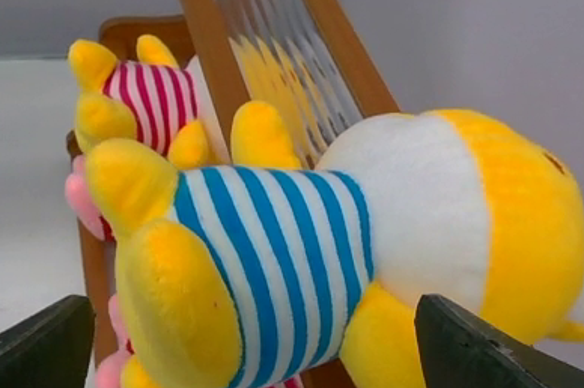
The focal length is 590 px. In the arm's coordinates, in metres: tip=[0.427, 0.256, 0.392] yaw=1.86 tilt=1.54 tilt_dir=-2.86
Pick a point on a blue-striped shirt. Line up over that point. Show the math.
Blue-striped shirt: at (285, 235)
Where the gripper would land: (235, 358)
Gap right in the picture ~ 0.012 m
Gap up in the picture ~ 0.035 m
Picture right, in the arm's axes = (cos(yaw), sin(yaw)) = (cos(1.86), sin(1.86)) = (-0.285, 0.958)
Picture up, in the arm's axes = (-sin(yaw), cos(yaw)) = (-0.958, -0.285)
Move = gap right * picture right + gap up * picture up = 0.012 * (-0.285, 0.958) + 0.035 * (-0.958, -0.285) = (-0.037, 0.002) m
Target = tip + move = (0.427, 0.256) + (-0.037, 0.002) = (0.390, 0.258) m
Length of the move = sqrt((-0.037)**2 + 0.002**2) = 0.037 m
Already lined up (within 0.02 m)? 0.037 >= 0.02, so no
